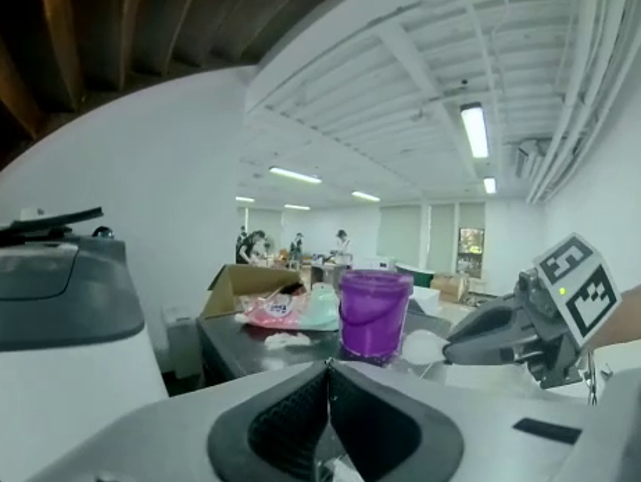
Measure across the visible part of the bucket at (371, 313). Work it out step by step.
Physical size ≈ 13.8 cm
Opposite edges: (340, 316), (405, 316)
Size in the image = 405 − 340 = 65 px
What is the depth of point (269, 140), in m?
2.99
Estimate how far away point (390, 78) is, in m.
1.56
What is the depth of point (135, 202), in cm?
98.6
